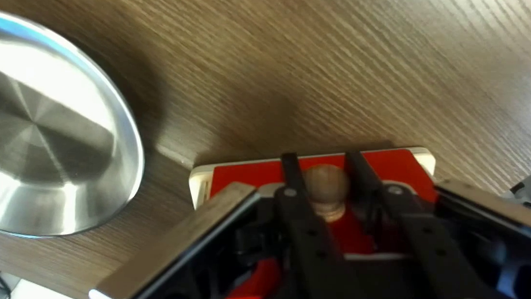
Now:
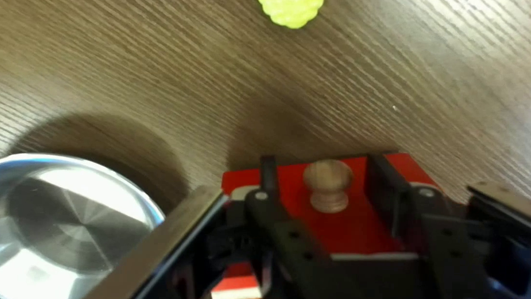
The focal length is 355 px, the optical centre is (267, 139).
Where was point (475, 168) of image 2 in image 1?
[507, 67]
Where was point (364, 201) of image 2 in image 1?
on the gripper
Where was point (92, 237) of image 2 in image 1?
[45, 139]
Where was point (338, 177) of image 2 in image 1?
moved
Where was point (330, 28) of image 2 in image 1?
out of view
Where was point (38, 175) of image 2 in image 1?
out of view
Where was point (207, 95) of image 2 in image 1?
out of view
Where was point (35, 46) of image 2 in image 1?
out of view
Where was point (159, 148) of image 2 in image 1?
[122, 23]
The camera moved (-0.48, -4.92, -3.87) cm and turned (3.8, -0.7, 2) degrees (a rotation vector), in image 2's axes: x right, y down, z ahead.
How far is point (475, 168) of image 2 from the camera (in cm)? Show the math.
Match in image 1: (507, 67)
Lens distortion: small
Corrected for the turn = (507, 67) rotated by (-3.8, 0.7, -2) degrees = (508, 82)
Parallax in y = 82 - 168 = -86 px
Pixels from centre = 82 - 139 = -57 px
Depth = (focal length * move down - pixels from centre * move ahead) / parallax = (355 * (-4.92) - (-57) * (-3.87)) / (-86) = (-1746.6 - 220.59) / (-86) = -1967.19 / (-86) = 22.9 cm
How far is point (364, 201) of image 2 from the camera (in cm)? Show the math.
Match in image 1: it moves with the camera, so can't triangulate
Depth by eye: about 13.7 cm
